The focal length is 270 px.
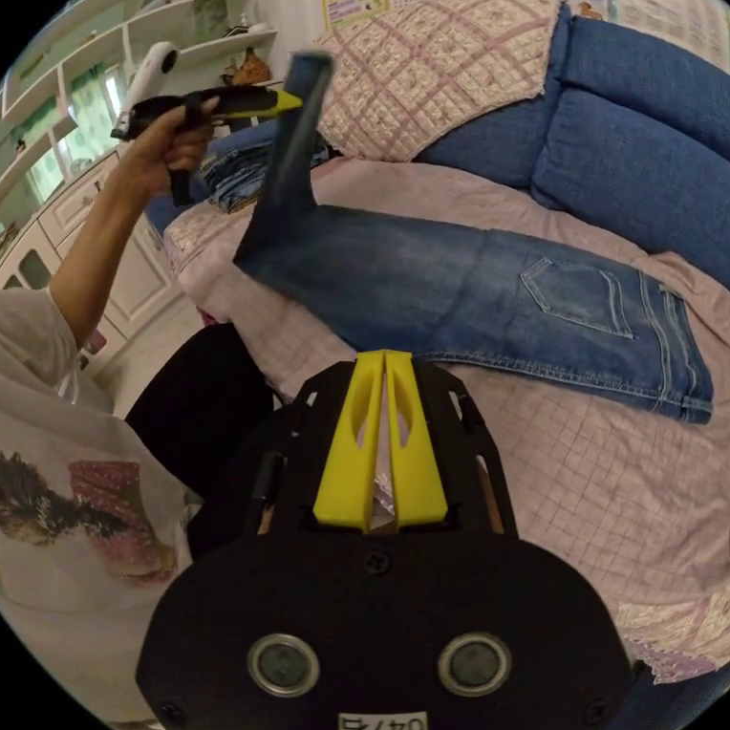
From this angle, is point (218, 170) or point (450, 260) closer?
point (450, 260)

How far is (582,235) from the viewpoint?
0.482 metres

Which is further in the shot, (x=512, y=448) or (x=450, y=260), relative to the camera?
(x=450, y=260)

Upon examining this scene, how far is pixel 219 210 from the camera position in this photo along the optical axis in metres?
0.942

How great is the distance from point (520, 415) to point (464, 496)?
0.975 ft

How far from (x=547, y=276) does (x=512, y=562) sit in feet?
1.734

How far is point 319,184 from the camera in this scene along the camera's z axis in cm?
83.8

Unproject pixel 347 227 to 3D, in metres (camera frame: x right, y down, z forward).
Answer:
(-0.048, -0.323, 0.589)

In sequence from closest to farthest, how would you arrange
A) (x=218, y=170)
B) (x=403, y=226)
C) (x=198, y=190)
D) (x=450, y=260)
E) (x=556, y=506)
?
(x=556, y=506), (x=450, y=260), (x=403, y=226), (x=218, y=170), (x=198, y=190)

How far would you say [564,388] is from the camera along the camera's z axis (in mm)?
302

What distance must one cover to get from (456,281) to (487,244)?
0.161m

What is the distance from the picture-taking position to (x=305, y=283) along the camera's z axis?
51.4 centimetres

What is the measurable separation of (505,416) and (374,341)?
0.215 m

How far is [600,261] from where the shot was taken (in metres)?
0.420

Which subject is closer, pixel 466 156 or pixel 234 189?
pixel 466 156

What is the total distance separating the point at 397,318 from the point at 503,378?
0.185 meters

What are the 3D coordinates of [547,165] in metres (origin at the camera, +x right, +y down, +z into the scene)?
(0.490, -0.555, 0.503)

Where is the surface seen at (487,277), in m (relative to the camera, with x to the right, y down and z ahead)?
(0.208, -0.150, 0.413)

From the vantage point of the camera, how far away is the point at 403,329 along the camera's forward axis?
1.320ft

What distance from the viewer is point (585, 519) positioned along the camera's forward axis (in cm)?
21.7

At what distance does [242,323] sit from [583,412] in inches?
23.99

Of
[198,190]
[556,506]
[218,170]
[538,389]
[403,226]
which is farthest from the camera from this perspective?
[198,190]

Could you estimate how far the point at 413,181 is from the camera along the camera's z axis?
72.3cm
